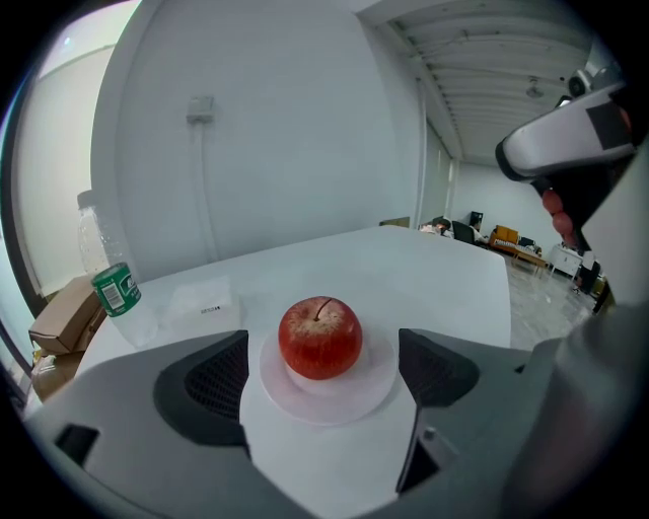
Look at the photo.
pixel (230,197) z-depth = 45 centimeters.
pixel (304,280) z-depth = 32 centimeters.
pixel (427,203) z-depth = 227 centimeters.
pixel (376,337) z-depth = 17 centimeters.
pixel (187,279) z-depth = 32 centimeters.
